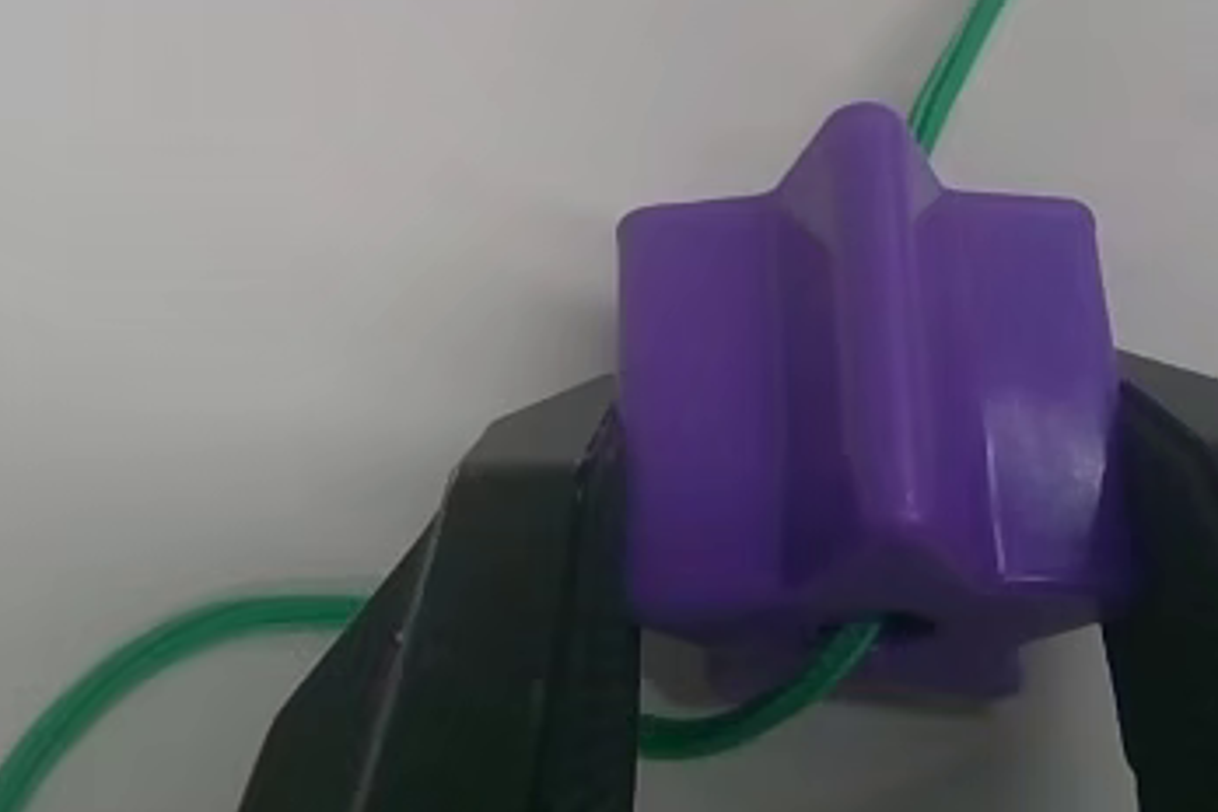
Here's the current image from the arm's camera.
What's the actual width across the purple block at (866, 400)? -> Approximately 0.030 metres.
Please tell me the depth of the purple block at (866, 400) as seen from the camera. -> Approximately 0.076 metres.
